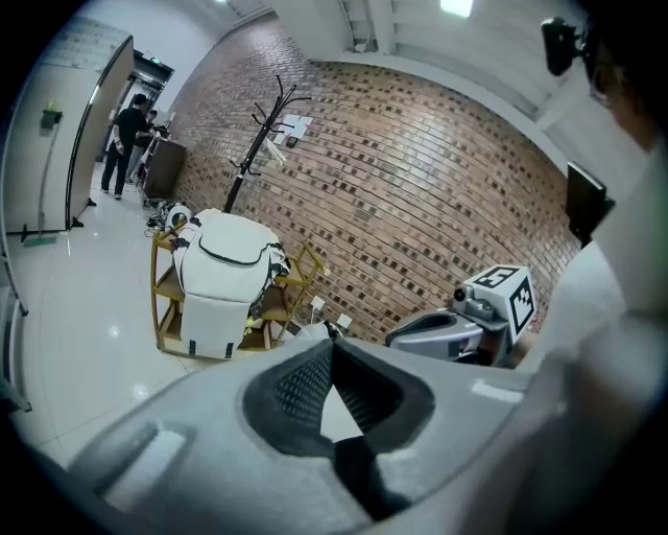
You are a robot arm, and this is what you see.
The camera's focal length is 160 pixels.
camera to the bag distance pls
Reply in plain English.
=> I'd say 482 millimeters.
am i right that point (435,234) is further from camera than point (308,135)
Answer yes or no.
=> no
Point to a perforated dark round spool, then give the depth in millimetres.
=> I'd need a view that shows the perforated dark round spool, and this one doesn't.
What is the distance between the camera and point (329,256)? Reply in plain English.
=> Somewhere near 1120 millimeters.
